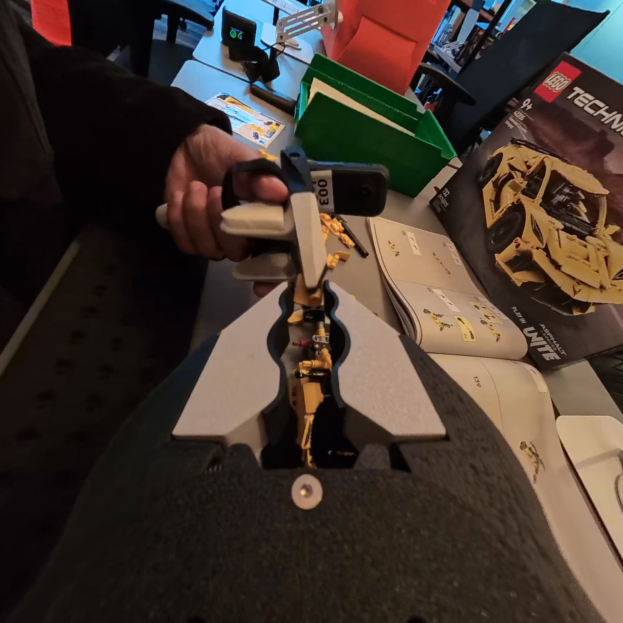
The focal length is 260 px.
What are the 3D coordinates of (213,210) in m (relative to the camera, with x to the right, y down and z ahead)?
(-0.070, -0.072, 0.187)

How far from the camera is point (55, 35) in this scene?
4.829ft

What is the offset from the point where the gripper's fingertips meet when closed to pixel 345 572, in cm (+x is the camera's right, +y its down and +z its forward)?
(0.6, 5.5, -11.2)

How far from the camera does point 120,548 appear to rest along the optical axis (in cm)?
4.3

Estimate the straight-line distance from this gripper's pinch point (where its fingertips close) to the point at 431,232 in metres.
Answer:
0.448

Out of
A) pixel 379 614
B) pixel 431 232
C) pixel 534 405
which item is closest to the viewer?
pixel 379 614

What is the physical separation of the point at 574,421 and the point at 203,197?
0.523 meters

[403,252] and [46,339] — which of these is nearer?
[46,339]

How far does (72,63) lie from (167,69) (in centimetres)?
94.6

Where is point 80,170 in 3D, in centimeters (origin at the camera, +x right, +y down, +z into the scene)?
(-20.9, -12.7, 23.6)

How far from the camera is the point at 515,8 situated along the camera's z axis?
3.799 m

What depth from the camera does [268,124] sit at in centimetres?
50.8

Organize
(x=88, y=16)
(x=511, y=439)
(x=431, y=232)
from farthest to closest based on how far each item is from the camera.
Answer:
(x=88, y=16), (x=431, y=232), (x=511, y=439)

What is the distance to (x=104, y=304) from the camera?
0.665 ft

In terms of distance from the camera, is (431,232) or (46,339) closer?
(46,339)

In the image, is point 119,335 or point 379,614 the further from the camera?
point 119,335

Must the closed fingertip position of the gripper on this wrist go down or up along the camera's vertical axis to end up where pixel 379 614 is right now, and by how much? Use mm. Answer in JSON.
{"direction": "down", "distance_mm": 58}

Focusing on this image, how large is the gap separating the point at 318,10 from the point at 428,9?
12.88 inches

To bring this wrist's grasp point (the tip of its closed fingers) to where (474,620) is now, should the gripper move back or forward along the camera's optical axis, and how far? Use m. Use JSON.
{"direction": "back", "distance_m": 0.116}

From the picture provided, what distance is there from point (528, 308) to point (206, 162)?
0.476 meters

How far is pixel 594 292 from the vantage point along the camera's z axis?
13.37 inches

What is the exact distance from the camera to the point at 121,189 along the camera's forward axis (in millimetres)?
243

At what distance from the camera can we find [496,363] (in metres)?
0.333

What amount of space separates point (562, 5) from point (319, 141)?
4.122 feet

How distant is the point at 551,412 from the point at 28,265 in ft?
1.817

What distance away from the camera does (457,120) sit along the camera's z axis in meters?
1.098

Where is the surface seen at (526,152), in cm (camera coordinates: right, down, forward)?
(33.7, -25.0, 41.0)
